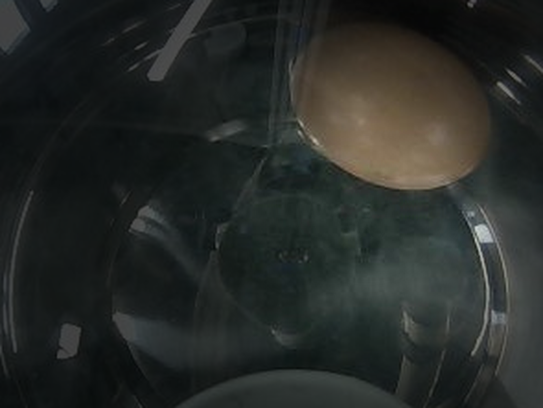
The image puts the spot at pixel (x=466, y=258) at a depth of 265 mm.
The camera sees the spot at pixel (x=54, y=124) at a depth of 224 mm.
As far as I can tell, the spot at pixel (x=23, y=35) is 194 mm from the camera.
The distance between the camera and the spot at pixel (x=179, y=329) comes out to 273 mm.
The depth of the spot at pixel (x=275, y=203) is 262 mm.
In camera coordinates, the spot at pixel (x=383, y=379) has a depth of 276 mm.
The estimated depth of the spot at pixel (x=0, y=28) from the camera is 188 mm.
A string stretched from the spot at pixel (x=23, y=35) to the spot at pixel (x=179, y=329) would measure 115 mm.
